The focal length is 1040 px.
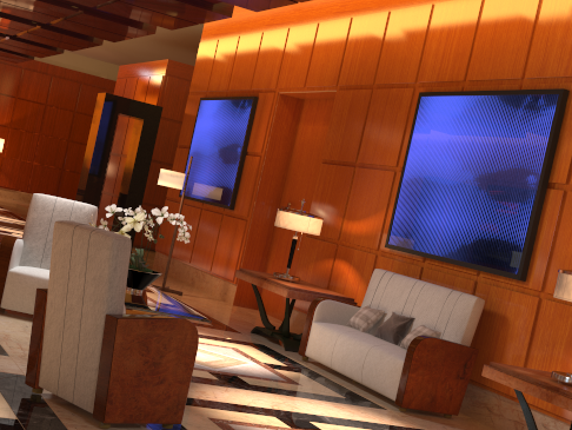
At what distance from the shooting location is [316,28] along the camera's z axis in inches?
473

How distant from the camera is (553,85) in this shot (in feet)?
26.3

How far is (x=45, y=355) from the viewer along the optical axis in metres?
5.48

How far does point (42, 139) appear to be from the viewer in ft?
91.2

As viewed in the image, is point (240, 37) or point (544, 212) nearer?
point (544, 212)

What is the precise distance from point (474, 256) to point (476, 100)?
135cm

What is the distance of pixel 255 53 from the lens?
13.5 meters

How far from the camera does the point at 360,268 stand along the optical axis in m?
10.0

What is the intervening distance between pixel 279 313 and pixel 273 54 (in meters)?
3.23

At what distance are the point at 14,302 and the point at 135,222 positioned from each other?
1.56m

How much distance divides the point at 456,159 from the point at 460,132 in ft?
0.77

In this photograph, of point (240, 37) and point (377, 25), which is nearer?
point (377, 25)

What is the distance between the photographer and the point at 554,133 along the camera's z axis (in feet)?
25.6

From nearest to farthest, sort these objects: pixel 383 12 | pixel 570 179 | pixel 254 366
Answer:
pixel 570 179 → pixel 254 366 → pixel 383 12

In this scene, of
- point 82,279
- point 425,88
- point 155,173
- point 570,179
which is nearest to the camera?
point 82,279

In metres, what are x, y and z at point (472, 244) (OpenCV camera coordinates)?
(1.49, 0.24, 8.43)

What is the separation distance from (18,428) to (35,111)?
23791 millimetres

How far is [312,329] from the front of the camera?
359 inches

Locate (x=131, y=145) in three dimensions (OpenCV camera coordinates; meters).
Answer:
(-2.59, -1.16, 17.35)

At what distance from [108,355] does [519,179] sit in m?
4.11

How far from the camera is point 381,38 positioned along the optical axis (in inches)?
416

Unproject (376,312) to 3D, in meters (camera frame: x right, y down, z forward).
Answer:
(0.76, 0.83, 8.86)

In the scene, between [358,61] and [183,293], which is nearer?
[358,61]
